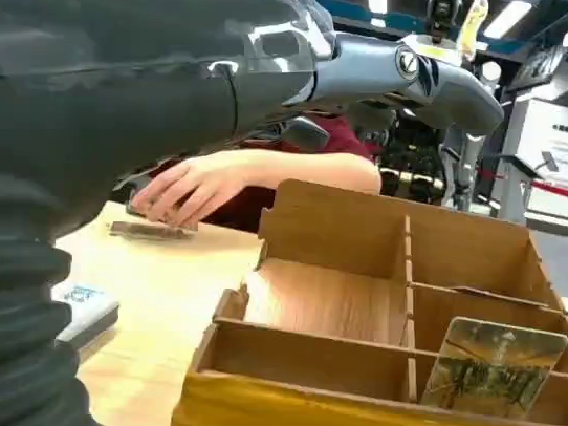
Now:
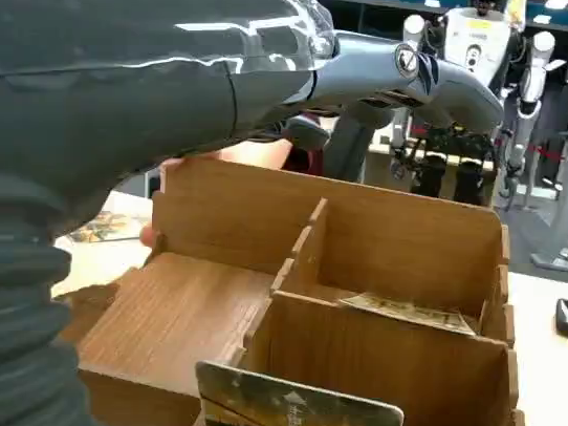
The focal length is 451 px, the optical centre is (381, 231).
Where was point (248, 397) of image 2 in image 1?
[478, 338]
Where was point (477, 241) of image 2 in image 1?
[514, 247]
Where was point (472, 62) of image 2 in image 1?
hidden
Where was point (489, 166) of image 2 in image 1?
[440, 183]
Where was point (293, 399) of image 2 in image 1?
[508, 336]
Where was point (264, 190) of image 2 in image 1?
[351, 207]
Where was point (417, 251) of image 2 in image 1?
[474, 256]
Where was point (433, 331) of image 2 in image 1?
[519, 305]
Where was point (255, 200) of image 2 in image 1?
[349, 215]
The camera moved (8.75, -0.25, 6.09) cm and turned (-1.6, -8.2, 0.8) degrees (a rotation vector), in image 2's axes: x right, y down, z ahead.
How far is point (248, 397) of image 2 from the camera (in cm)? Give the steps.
In image 1: (478, 338)
Lens distortion: small
Corrected for the turn = (478, 338) rotated by (1.6, 8.2, -0.8) degrees = (549, 327)
Parallax in x = 549 - 248 = 301 px
Pixels from centre = 549 - 381 = 168 px
Depth = (focal length * move right - pixels from centre * move ahead) / parallax = (451 * 8.75 - 168 * 6.09) / 301 = (3946.25 - 1023.12) / 301 = 2923.13 / 301 = 9.7 cm
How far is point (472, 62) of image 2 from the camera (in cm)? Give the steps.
In image 1: hidden, so can't triangulate
Depth by eye ~ 185.6 cm
